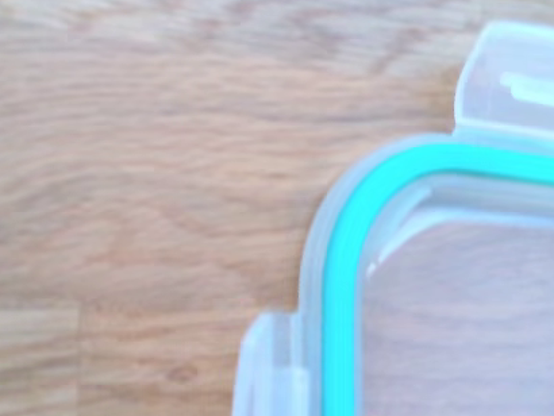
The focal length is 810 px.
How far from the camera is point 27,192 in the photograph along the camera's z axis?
0.472ft

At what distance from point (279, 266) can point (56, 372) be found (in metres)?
0.049

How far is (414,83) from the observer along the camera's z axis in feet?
0.621

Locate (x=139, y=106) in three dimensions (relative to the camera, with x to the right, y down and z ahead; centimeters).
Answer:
(-2.7, -2.0, 15.6)

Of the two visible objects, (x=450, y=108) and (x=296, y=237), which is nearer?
(x=296, y=237)

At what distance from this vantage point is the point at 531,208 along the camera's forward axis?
0.665 ft

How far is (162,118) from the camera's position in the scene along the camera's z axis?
158 mm

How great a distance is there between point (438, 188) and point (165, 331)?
72 millimetres

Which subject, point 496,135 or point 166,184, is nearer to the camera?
point 166,184

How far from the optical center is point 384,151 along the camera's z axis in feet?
0.596

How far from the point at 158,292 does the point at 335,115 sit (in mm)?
56

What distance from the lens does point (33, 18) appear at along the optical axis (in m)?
0.148

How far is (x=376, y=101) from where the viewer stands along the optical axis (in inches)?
7.23

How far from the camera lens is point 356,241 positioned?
168mm

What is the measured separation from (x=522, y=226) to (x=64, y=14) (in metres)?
0.119

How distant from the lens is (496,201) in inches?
7.75

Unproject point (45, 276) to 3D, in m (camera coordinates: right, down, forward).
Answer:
(-0.041, 0.012, 0.144)

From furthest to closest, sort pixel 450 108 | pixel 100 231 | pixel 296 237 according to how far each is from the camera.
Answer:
pixel 450 108, pixel 296 237, pixel 100 231

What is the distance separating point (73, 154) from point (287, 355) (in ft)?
0.185

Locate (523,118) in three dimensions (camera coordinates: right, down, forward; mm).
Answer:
(61, -22, 204)

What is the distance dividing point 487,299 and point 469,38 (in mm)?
63

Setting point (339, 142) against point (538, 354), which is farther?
point (538, 354)

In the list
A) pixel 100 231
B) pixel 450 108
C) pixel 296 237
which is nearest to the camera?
pixel 100 231
